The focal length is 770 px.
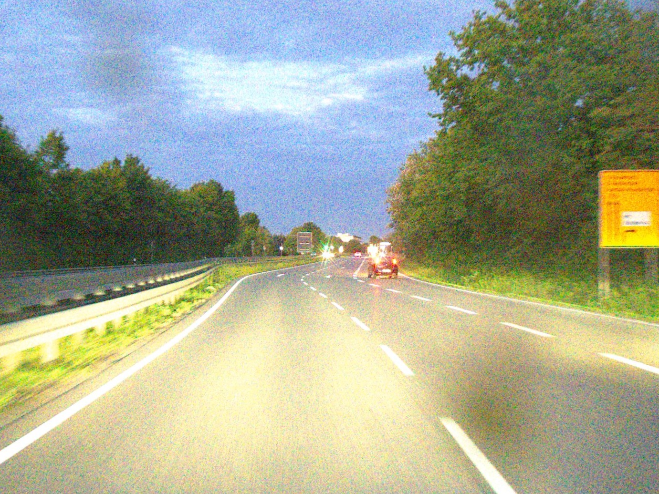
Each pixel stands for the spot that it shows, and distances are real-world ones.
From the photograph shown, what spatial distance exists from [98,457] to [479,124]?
46.6 meters

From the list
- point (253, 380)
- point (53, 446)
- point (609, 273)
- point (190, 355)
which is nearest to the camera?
point (53, 446)

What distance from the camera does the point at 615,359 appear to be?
43.6 feet

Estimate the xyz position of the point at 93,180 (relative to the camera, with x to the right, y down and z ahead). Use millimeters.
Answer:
(-20167, -5416, 64894)

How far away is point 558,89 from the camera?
40331 millimetres

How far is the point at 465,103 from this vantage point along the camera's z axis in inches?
1863

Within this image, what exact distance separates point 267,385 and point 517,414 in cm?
292

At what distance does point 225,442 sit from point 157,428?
69cm

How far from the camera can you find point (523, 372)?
35.7 ft

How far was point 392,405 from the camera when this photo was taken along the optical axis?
8.14 meters

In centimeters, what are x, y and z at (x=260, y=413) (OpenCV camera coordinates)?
(-68, 157, 756)

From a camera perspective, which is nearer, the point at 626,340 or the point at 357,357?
the point at 357,357

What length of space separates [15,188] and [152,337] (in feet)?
115

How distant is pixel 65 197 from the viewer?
190 feet

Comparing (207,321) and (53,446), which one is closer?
(53,446)

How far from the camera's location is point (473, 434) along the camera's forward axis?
6.93 meters

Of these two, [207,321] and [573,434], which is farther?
[207,321]

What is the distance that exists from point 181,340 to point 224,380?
4173 millimetres

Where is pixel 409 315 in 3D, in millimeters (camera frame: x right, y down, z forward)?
(2157, 1782, 21027)

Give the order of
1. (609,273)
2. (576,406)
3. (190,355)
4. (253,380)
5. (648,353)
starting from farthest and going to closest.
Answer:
(609,273), (648,353), (190,355), (253,380), (576,406)

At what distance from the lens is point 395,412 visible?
7.80 m

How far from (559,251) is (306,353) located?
29979mm

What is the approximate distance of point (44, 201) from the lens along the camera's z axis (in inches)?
2124
